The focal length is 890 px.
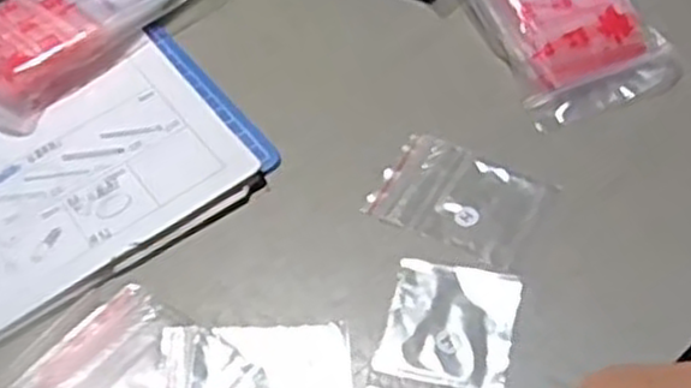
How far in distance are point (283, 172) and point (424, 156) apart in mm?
63

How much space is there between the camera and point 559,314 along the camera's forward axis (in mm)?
341

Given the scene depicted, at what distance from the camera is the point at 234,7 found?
0.466 meters

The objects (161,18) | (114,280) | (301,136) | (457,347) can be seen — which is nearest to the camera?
(457,347)

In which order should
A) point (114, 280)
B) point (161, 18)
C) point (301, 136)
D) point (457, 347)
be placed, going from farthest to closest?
1. point (161, 18)
2. point (301, 136)
3. point (114, 280)
4. point (457, 347)

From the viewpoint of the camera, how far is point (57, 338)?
1.150 feet

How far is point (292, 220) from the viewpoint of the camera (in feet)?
1.246

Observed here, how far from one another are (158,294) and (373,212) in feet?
0.308

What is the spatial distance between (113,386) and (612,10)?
0.905ft

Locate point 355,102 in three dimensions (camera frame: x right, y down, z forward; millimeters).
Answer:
(5, -43, 415)

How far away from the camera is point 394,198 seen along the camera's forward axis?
0.380m

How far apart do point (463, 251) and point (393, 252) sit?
0.093 ft

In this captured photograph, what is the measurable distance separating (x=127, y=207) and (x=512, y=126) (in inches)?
6.79

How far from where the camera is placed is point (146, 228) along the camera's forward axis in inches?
14.91

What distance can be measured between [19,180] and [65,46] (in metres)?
0.071

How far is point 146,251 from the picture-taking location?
372 millimetres

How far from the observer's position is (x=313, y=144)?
403mm

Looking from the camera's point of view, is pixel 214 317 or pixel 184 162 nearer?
pixel 214 317

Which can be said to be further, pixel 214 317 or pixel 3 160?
pixel 3 160

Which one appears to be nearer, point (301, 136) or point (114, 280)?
point (114, 280)

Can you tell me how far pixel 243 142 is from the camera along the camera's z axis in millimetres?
401

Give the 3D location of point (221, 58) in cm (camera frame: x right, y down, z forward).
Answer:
(-6.1, -6.7, 44.1)

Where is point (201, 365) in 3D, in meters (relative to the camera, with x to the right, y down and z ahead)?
(-0.054, 0.064, 0.336)
